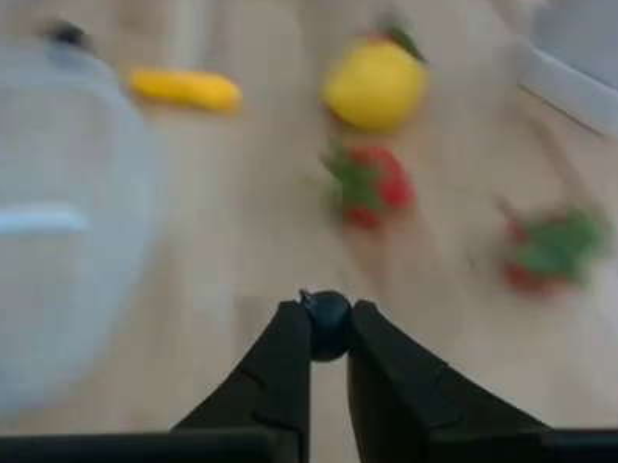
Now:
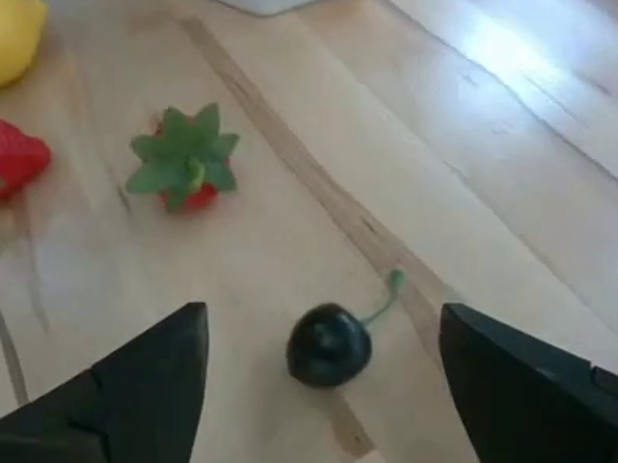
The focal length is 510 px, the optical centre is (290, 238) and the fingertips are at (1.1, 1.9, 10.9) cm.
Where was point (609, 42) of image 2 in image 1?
out of view
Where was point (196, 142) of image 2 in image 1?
[578, 239]
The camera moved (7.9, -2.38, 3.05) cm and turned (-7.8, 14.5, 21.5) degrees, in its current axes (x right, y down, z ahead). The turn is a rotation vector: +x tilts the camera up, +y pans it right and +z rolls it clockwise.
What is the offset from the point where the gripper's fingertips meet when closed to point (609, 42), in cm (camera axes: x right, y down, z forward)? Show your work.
Match in image 1: out of view, so can't triangulate
Depth by eye ≈ 25.4 cm
Right of the camera ≈ 16.1 cm
Down from the camera ≈ -9.8 cm
Offset = (right, down, depth) − fingertips = (16.1, -9.8, 25.4) − (1.1, 1.9, 10.9) = (15.0, -11.7, 14.5) cm
Is that point where the fingertips would close? no
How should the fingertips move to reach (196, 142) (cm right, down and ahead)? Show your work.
Match in image 1: (578, 239)
Lens distortion: small
With the camera's turn undone = (578, 239) rotated by (7.8, -14.5, -21.5) degrees = (403, 98)
Parallax in x = 403 − 196 = 207 px
Pixels from centre = 403 − 290 = 113 px
Depth = (focal length × move right − pixels from centre × move ahead) ÷ parallax = (510 × 7.9 − 113 × 3.05) ÷ 207 = (4029 − 344.65) ÷ 207 = 3684.35 ÷ 207 = 17.8 cm
Right of the camera = (x − centre x) × depth ÷ focal length = (196 − 290) × 17.8 ÷ 510 = -3.3 cm
Down from the camera = (y − centre y) × depth ÷ focal length = (142 − 238) × 17.8 ÷ 510 = -3.4 cm
Offset = (right, down, depth) − fingertips = (-3.3, -3.4, 17.8) − (1.1, 1.9, 10.9) = (-4.4, -5.3, 6.9) cm
Is that point where the fingertips would close? no
